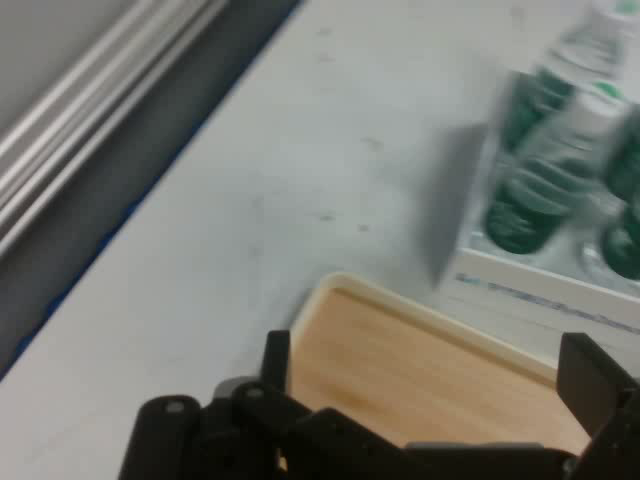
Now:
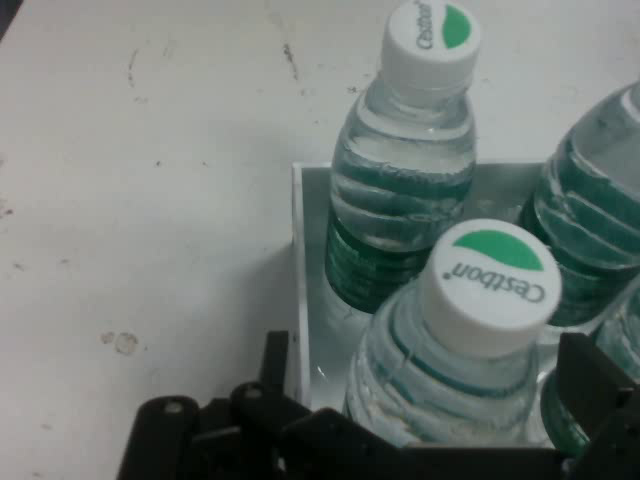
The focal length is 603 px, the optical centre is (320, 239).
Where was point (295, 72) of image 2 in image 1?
[491, 15]
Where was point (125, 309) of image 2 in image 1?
[358, 126]
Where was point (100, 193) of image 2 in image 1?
[354, 60]
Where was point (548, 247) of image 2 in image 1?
[615, 133]
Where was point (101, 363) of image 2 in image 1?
[341, 148]
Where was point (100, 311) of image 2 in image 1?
[344, 123]
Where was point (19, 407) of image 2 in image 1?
[296, 157]
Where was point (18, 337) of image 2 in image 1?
[300, 124]
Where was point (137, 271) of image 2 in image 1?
[368, 108]
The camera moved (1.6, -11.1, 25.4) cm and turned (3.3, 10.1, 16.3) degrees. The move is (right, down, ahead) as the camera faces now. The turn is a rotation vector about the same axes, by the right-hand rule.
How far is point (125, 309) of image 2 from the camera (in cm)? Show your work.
In image 1: (358, 126)
Lens distortion: small
Corrected for the turn = (358, 126) rotated by (-3.3, -10.1, -16.3) degrees = (224, 169)
Shift in y = 169 - 309 = -140 px
Pixels from centre = 169 - 239 = -70 px
Depth = (focal length · move down - pixels from centre · move ahead) / shift = (603 · (-11.1) - (-70) · 25.4) / (-140) = (-6693.3 - (-1778)) / (-140) = -4915.3 / (-140) = 35.1 cm
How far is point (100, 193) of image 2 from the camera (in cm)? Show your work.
In image 1: (354, 60)
Lens distortion: small
Corrected for the turn = (354, 60) rotated by (-3.3, -10.1, -16.3) degrees = (202, 108)
Shift in x = 202 - 100 = 102 px
Pixels from centre = 202 - 320 = -118 px
Depth = (focal length · move right - pixels from centre · move ahead) / shift = (603 · 1.6 - (-118) · 25.4) / 102 = (964.8 - (-2997.2)) / 102 = 3962 / 102 = 38.8 cm
